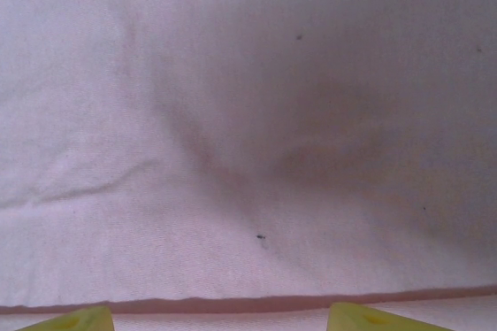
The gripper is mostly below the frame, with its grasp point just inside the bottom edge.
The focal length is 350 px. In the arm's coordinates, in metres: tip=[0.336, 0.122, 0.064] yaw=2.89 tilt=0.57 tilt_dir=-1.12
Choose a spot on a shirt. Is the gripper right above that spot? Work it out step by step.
Shirt: pixel (214, 304)
Going straight down, the gripper lands at: (266, 274)
Offset right in the image ≈ -0.023 m
Offset up in the image ≈ -0.015 m
Image right, in the arm's axes = (cos(yaw), sin(yaw)) = (cos(2.89), sin(2.89)) = (-0.969, 0.249)
Image up, in the arm's axes = (-sin(yaw), cos(yaw)) = (-0.249, -0.969)
Move = offset right × image right + offset up × image up = -0.023 × (-0.969, 0.249) + (-0.015) × (-0.249, -0.969) = (0.026, 0.009) m
Goal = tip + move = (0.336, 0.122) + (0.026, 0.009) = (0.362, 0.131) m
Distance to move = √(0.026² + 0.009²) = 0.028 m
Lined up (within 0.02 m)? 0.028 ≥ 0.02, so no
